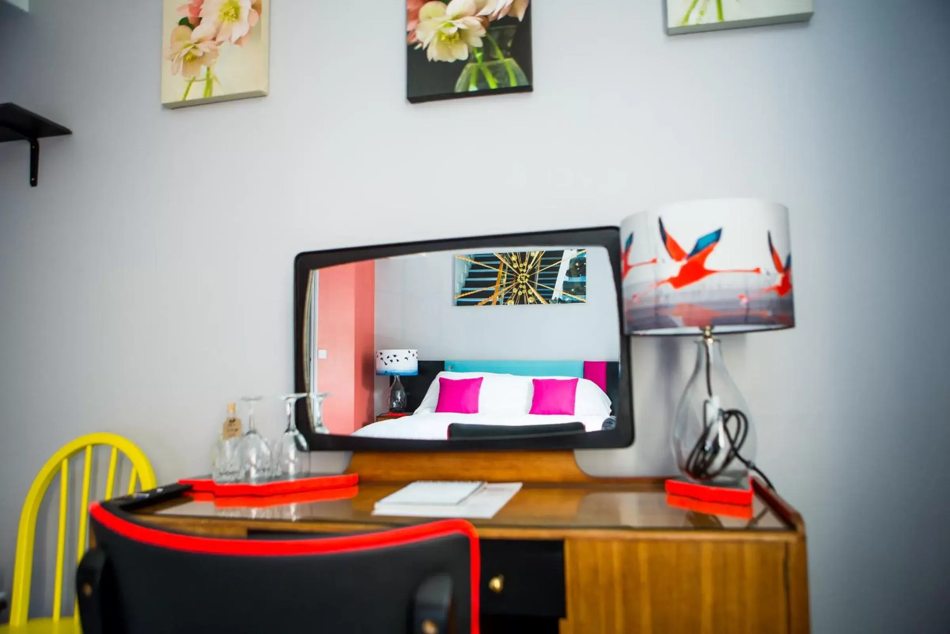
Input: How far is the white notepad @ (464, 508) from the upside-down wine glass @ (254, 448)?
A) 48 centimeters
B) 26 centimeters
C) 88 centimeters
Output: A) 48 centimeters
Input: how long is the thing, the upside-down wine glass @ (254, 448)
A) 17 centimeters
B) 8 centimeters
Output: A) 17 centimeters
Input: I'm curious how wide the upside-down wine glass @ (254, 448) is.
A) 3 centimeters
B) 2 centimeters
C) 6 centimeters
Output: C) 6 centimeters
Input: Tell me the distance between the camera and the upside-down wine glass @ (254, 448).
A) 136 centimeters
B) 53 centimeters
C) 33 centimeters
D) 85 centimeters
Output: A) 136 centimeters
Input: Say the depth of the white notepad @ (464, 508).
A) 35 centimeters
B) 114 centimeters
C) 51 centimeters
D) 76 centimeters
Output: B) 114 centimeters
